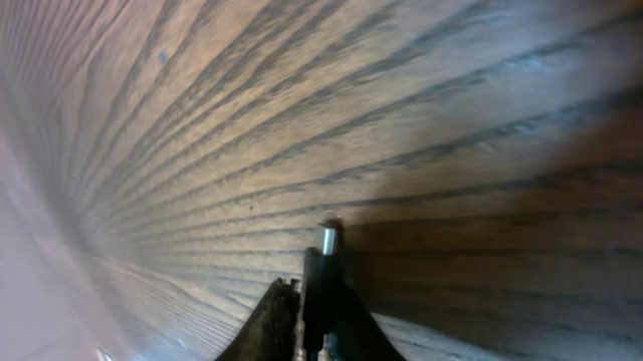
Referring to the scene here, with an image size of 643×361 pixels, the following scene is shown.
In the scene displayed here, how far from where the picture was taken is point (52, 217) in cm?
39.2

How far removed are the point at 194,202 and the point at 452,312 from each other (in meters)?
0.105

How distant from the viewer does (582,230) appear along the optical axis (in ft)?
0.174

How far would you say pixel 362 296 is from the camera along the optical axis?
0.094 metres

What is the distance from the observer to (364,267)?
0.089 metres

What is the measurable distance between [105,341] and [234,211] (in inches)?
26.90

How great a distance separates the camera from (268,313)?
2.78 inches

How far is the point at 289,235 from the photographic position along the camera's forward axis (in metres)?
0.104

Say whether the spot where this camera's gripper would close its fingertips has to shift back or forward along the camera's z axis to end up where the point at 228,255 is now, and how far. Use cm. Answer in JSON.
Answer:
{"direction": "forward", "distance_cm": 4.3}

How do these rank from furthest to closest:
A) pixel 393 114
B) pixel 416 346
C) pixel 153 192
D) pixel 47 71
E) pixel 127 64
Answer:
pixel 47 71, pixel 153 192, pixel 127 64, pixel 416 346, pixel 393 114

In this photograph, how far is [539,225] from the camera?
5.7 centimetres

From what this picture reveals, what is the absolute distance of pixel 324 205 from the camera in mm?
89

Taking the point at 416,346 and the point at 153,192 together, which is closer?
the point at 416,346

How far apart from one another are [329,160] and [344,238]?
23 millimetres

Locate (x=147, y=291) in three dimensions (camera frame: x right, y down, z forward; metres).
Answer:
(-0.133, 0.087, 0.252)

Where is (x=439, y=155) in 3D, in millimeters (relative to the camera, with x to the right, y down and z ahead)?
(23, -4, 63)

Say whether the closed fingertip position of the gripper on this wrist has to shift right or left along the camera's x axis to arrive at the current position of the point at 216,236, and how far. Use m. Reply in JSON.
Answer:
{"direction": "left", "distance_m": 0.043}

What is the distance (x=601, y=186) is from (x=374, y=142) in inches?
1.53

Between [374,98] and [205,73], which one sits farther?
[205,73]

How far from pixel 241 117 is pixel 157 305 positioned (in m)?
0.221

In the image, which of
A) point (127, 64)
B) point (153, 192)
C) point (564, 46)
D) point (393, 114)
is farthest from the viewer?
point (153, 192)

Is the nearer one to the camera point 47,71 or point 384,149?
point 384,149

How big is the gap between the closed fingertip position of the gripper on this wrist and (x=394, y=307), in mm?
22

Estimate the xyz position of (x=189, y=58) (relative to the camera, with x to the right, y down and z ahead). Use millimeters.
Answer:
(-39, -37, 99)

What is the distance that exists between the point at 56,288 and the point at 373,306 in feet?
2.806

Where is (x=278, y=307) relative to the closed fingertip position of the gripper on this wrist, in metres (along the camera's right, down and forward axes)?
(-0.009, -0.006, -0.021)

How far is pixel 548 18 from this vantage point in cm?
4.5
